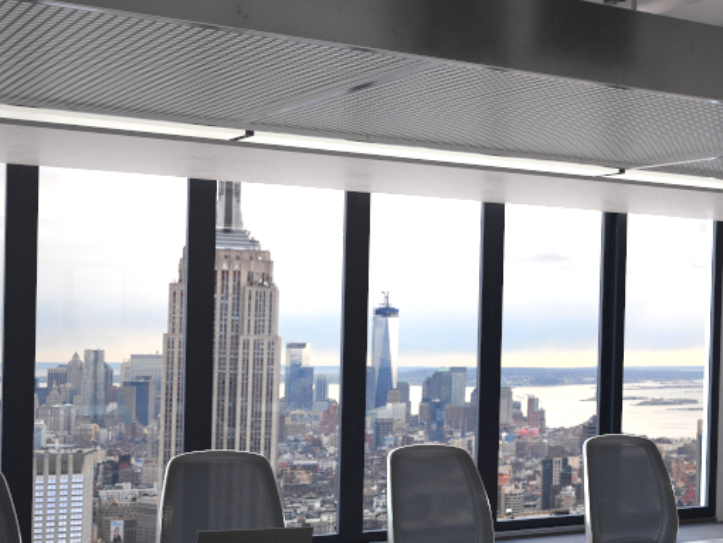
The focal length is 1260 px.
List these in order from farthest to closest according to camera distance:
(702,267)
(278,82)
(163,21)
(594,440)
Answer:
(702,267) → (594,440) → (278,82) → (163,21)

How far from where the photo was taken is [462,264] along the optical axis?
9399 millimetres

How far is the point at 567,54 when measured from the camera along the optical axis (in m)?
3.01

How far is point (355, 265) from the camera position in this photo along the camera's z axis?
898 centimetres

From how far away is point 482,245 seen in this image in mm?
9477

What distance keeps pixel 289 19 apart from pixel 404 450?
111 inches

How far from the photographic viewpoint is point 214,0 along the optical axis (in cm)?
261

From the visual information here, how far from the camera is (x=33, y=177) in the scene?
7989 mm

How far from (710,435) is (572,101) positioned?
7582 mm

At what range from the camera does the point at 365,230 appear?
902 centimetres

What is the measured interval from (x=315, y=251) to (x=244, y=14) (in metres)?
6.23

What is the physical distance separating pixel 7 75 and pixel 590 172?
3.57 metres

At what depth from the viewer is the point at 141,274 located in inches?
327

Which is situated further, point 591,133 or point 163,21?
point 591,133

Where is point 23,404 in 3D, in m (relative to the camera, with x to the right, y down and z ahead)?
(-2.08, 0.83, 7.93)

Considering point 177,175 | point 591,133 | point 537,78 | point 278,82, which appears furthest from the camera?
point 177,175

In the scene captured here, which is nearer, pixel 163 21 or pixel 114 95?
pixel 163 21

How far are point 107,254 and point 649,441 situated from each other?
391 centimetres

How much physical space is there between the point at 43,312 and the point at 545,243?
3.85 meters

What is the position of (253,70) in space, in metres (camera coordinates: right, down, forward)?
(-0.27, -0.50, 3.19)

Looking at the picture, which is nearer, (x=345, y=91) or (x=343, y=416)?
(x=345, y=91)

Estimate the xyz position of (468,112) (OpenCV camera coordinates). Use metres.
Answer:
(0.32, -0.47, 3.72)

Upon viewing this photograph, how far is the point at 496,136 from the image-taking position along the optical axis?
13.8ft
